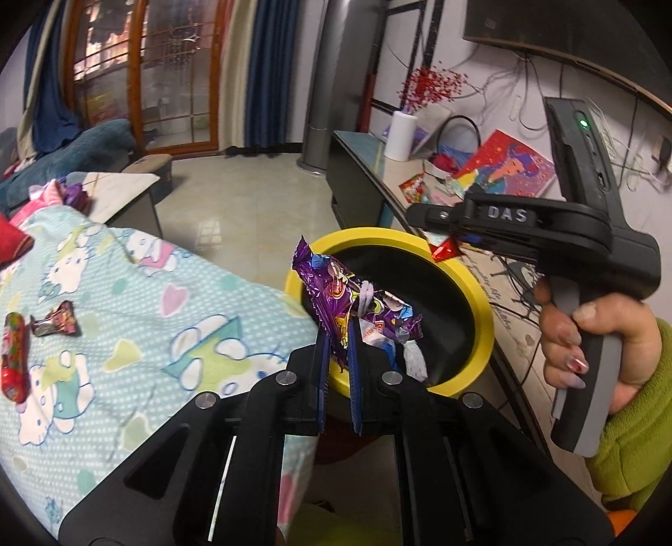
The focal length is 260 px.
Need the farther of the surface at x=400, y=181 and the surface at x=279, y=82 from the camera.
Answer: The surface at x=279, y=82, by depth.
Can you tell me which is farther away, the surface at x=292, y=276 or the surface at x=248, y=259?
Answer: the surface at x=248, y=259
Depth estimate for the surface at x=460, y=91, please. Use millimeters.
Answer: About 734 millimetres from the camera.
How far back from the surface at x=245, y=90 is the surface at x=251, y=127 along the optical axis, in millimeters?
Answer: Approximately 228 millimetres.
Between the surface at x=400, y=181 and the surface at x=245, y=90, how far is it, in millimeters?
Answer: I get 1441 millimetres.
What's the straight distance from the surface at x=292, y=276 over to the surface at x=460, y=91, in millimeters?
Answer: I get 966 millimetres.
